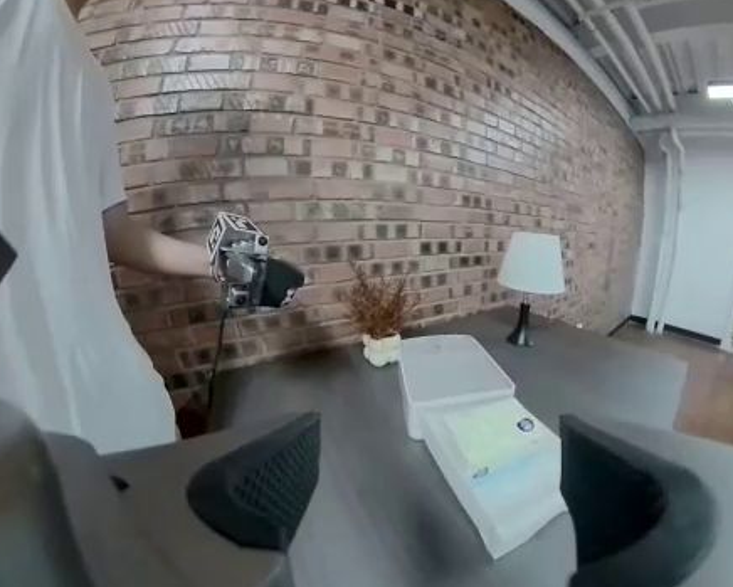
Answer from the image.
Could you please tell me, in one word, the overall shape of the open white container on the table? Rectangular
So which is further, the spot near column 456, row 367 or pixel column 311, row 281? Of the spot near column 456, row 367 and pixel column 311, row 281, the one with the larger depth is pixel column 311, row 281.
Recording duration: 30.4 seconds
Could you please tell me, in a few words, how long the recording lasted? 30.4 seconds
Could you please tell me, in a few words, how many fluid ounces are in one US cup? 8 fluid ounces
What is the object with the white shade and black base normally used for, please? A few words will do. Lighting up a room or desk
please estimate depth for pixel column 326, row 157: Pixel column 326, row 157 has a depth from the camera of 69.2 centimetres.
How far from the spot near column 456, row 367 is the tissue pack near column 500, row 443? Between the tissue pack near column 500, row 443 and the spot near column 456, row 367, the distance is 22.0 centimetres.
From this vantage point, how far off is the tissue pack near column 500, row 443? The z-distance from the camera to the tissue pack near column 500, row 443 is 27.0 centimetres.
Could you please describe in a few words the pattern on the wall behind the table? Brick pattern with scattered darker bricks
